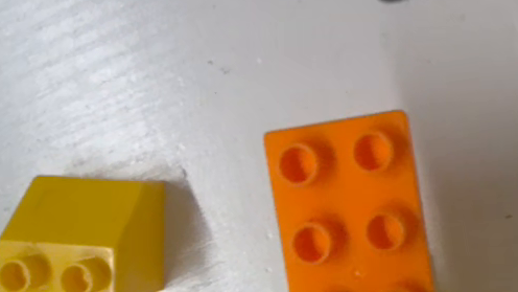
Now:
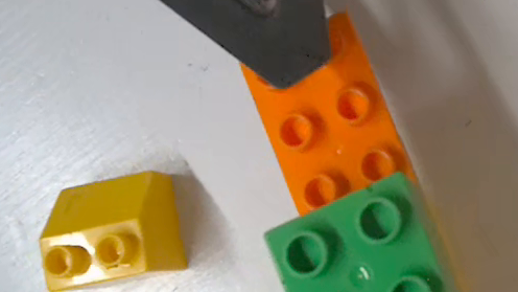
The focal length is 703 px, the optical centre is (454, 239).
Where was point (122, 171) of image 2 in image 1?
[109, 166]
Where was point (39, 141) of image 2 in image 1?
[21, 103]
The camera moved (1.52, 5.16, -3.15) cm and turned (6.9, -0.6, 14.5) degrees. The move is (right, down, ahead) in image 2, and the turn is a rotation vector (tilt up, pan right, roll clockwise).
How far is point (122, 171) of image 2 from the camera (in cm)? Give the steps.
In image 1: (109, 166)
Lens distortion: small, but non-square pixels can throw off triangulation
Depth ≈ 24.2 cm
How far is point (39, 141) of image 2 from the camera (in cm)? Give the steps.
In image 1: (21, 103)
Lens distortion: small, but non-square pixels can throw off triangulation
Depth ≈ 24.2 cm
